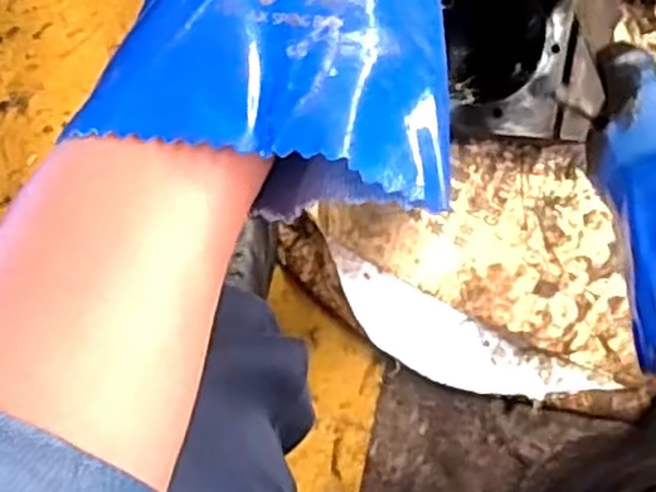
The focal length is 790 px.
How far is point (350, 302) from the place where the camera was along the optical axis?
2.304ft

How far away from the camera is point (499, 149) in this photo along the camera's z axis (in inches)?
28.76

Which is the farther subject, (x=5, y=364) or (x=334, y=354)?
(x=334, y=354)

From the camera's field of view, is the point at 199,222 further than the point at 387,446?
No

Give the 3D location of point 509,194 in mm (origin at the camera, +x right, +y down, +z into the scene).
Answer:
(160, -47, 729)

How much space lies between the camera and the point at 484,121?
2.186ft

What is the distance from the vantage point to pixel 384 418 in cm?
73.9

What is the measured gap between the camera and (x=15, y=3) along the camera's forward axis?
2.295 feet

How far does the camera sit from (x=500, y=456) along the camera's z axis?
746 mm

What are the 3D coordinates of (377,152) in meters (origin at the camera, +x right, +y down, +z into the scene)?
(0.012, -0.025, 0.208)

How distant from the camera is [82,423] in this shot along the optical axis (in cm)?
20.2

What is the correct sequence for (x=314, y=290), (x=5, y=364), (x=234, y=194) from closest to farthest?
(x=5, y=364)
(x=234, y=194)
(x=314, y=290)

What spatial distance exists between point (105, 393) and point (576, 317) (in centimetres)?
57.3

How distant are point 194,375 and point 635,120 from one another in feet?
1.13

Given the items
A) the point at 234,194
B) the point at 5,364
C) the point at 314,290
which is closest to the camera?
the point at 5,364

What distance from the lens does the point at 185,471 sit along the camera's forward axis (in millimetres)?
270

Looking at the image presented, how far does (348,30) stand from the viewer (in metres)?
0.21

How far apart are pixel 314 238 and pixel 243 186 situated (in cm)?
47.6

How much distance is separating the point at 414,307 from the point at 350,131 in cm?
53.6

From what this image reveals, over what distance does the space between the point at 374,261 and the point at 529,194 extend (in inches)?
5.95

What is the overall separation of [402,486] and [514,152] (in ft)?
1.04

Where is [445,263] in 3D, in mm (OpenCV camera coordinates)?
(102, 15, 723)
